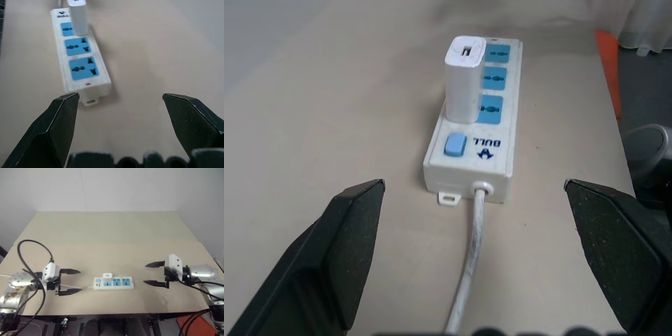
Input: Answer this for the image: the switch at (455, 144) closer to the camera than point (556, 126)?
Output: Yep.
Input: Tell me if the charger at (465, 81) is nearer to the camera than 12 inches.
Output: Yep.
Input: Depth estimate for point (614, 201), please. Report lengths in inches. Round it.
Output: 3
Input: Estimate the camera's range to point (485, 225). Report lengths in inches. Round it.
Output: 7
Input: From the camera, how far is point (614, 214) (inches)? Round it.
Output: 3
